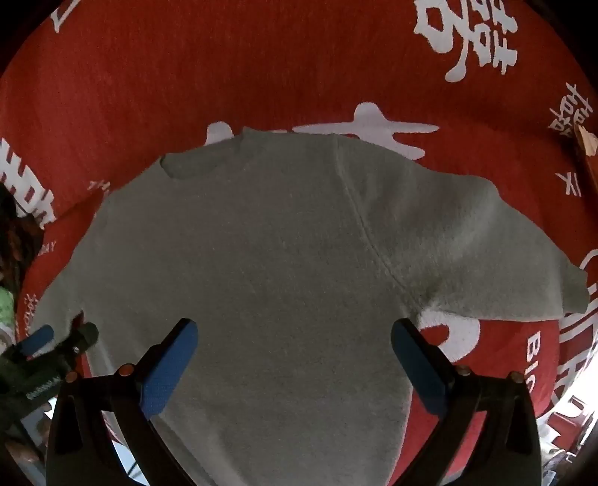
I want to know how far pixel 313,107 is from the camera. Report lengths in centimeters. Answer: 23.7
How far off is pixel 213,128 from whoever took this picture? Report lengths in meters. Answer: 0.255
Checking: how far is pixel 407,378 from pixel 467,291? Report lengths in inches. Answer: 3.7
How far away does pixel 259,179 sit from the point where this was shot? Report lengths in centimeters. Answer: 22.9
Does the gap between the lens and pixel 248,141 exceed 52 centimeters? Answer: Nope
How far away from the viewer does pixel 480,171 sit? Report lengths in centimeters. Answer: 20.0
